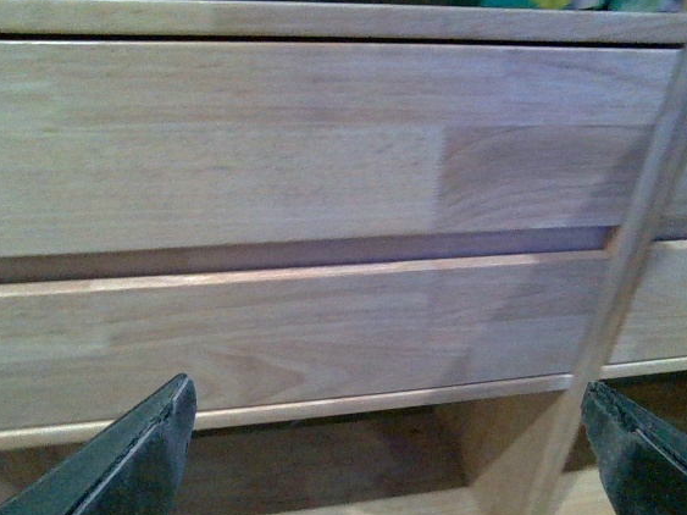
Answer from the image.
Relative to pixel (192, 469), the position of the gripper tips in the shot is higher.
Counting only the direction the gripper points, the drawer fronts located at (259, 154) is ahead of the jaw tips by 243 millimeters.
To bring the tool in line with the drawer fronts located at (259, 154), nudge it left.
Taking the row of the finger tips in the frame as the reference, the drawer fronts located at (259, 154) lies above it.
